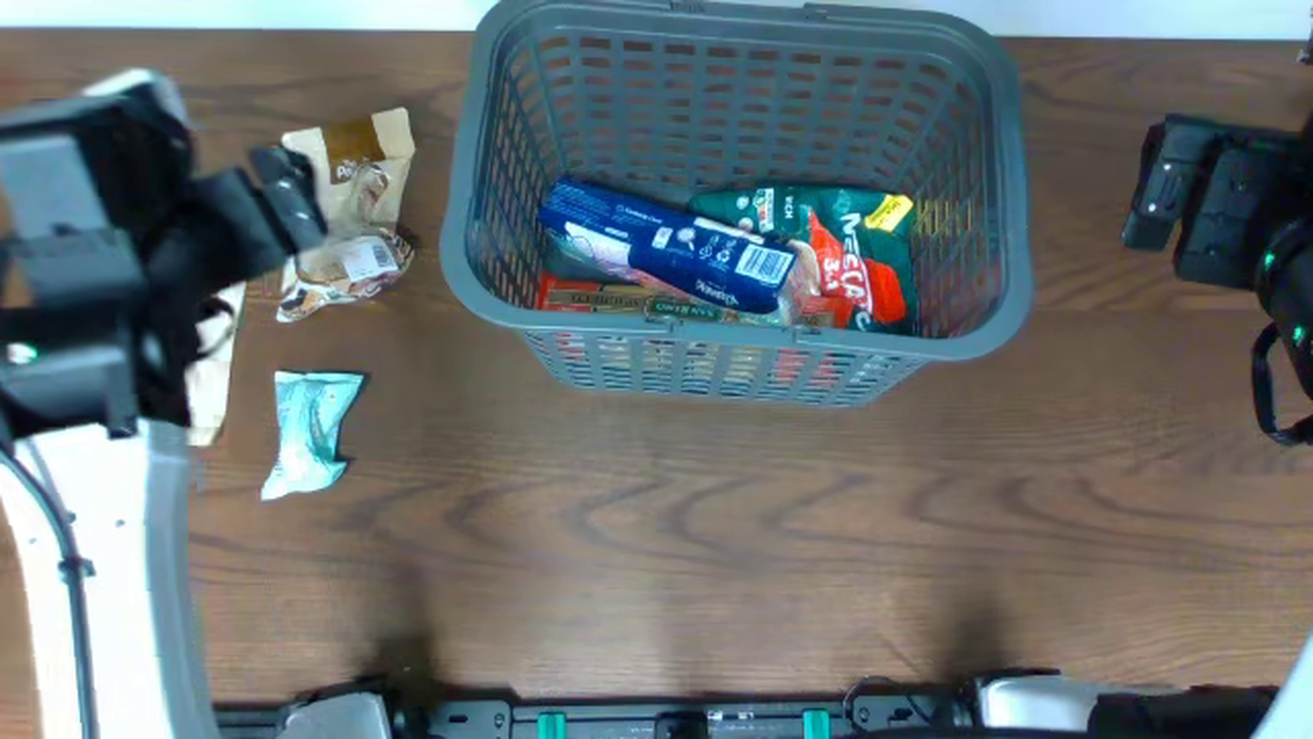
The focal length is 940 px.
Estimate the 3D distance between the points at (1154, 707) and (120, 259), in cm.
54.1
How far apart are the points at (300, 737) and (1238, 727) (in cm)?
52.1
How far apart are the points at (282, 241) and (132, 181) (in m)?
0.12
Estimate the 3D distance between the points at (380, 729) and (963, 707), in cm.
43.1
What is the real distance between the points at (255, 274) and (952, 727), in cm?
58.9
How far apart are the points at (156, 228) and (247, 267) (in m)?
0.07
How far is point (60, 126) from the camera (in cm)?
40.9
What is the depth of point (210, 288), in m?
0.52
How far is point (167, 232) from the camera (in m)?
0.50
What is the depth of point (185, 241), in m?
0.51
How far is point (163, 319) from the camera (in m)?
0.42
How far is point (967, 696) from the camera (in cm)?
71.2
